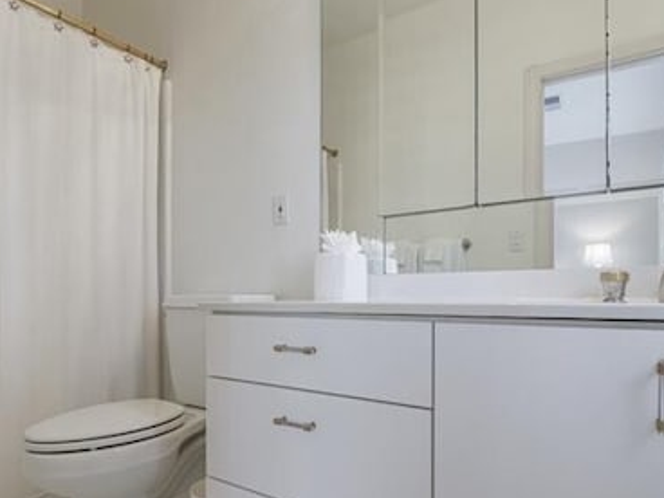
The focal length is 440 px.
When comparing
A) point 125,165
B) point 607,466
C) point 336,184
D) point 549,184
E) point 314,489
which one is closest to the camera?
point 607,466

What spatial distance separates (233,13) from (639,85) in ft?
4.56

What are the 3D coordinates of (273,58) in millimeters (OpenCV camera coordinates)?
(-213, -681, 1620)

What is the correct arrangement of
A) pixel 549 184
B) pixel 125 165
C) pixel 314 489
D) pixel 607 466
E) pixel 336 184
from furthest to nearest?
pixel 125 165
pixel 336 184
pixel 549 184
pixel 314 489
pixel 607 466

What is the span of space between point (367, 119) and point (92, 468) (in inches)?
50.3

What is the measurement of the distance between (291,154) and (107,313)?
0.98m

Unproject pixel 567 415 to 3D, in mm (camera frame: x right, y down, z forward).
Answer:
(366, 261, 678)

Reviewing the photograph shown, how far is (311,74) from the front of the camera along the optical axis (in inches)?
60.2

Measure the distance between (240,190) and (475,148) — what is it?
0.86 metres

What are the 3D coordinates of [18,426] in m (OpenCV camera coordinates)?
(-1.09, 0.62, 1.49)

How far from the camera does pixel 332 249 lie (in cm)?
125

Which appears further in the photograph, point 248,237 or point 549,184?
point 248,237

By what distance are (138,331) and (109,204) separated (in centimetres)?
53

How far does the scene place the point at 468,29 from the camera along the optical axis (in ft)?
4.23

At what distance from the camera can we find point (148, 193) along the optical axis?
1879 millimetres

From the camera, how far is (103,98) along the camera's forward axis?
70.1 inches

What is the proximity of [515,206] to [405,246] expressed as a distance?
326 millimetres

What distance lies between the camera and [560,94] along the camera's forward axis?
1.14 m

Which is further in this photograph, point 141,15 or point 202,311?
point 141,15

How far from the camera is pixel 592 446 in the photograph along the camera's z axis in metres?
0.66

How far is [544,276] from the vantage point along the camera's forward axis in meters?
1.11

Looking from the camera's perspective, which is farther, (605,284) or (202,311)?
(202,311)

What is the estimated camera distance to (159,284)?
6.26 feet
